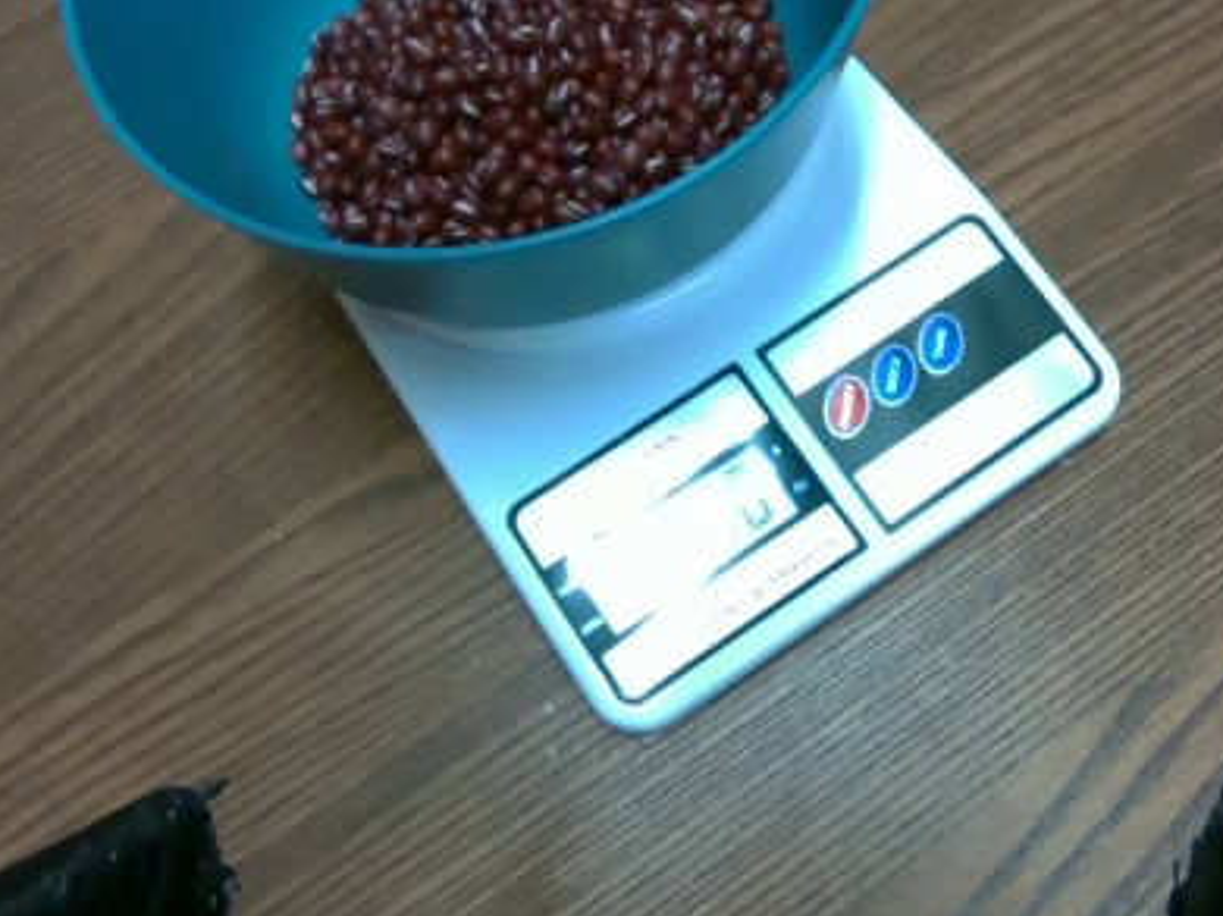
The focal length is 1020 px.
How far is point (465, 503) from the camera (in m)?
0.248
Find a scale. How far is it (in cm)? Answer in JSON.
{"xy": [722, 443], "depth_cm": 24.9}
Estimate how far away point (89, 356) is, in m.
0.291
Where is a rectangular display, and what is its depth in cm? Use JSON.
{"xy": [688, 531], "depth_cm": 24.4}
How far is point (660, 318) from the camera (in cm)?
25.8
